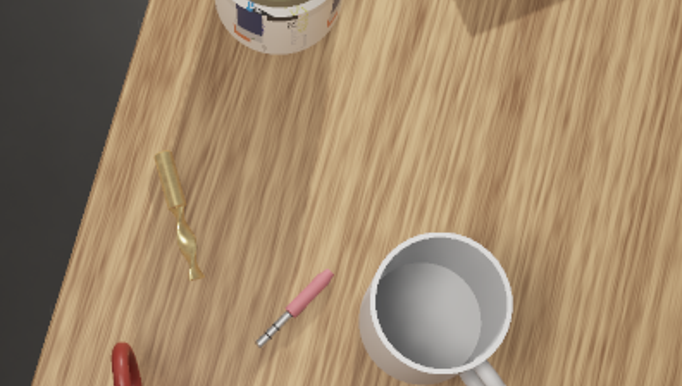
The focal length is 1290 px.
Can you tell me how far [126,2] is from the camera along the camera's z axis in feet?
5.35

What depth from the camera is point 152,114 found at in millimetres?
867

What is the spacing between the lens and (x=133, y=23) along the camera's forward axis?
162.5 centimetres

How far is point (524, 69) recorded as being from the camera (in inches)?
34.91

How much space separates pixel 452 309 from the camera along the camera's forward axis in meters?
0.85

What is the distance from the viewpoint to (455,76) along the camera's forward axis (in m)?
0.88

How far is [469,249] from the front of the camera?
76.8cm

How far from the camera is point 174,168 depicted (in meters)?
0.85

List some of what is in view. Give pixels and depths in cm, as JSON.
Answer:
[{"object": "plug", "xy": [297, 305], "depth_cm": 83.6}]

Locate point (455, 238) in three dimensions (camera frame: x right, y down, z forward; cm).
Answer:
(6.7, 2.7, 75.6)
